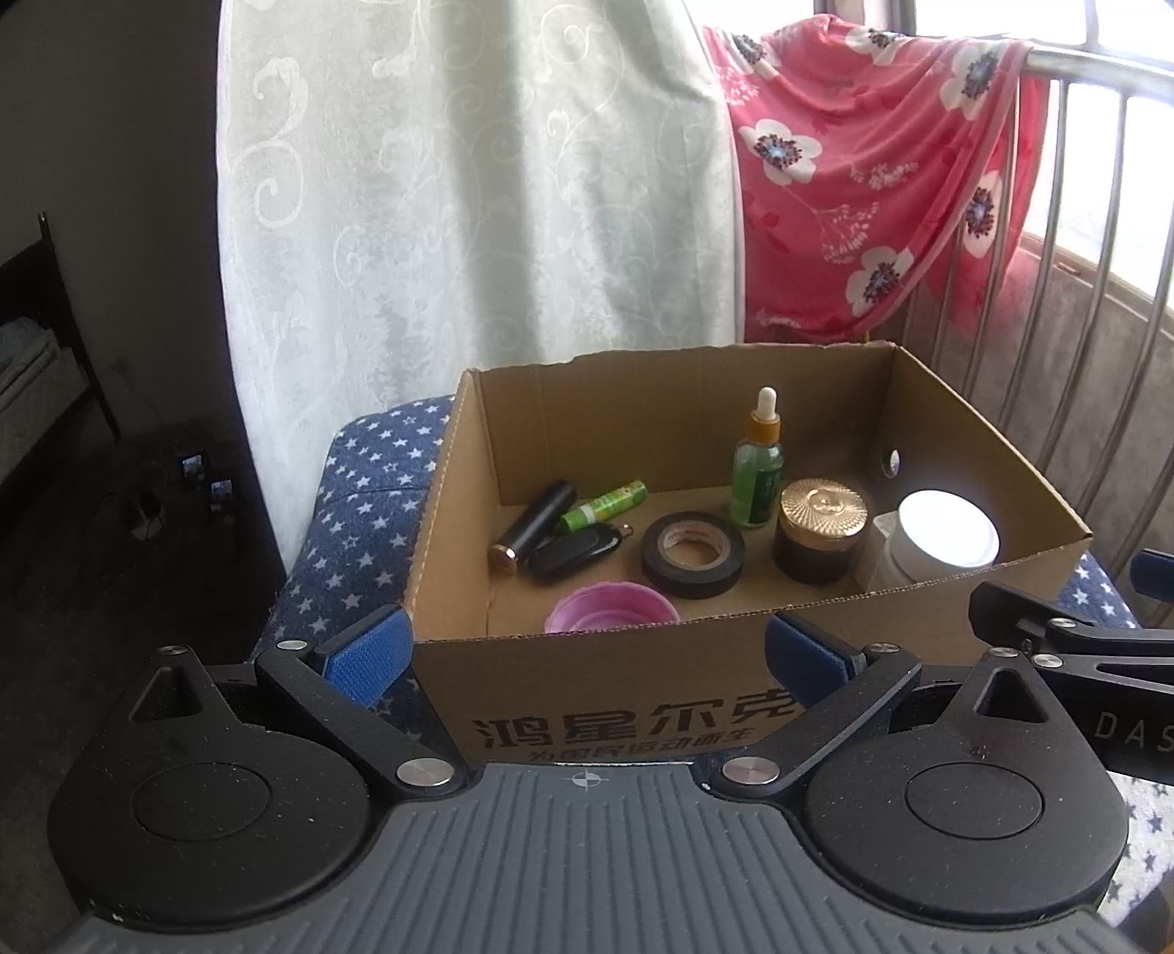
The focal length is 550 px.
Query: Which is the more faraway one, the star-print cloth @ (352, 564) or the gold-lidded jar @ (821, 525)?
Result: star-print cloth
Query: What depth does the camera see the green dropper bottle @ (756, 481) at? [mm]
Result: 344
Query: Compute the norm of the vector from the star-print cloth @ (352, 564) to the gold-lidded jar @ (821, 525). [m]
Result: 0.309
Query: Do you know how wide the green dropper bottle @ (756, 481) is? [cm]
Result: 3.2
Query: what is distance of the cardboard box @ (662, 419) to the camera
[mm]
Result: 369
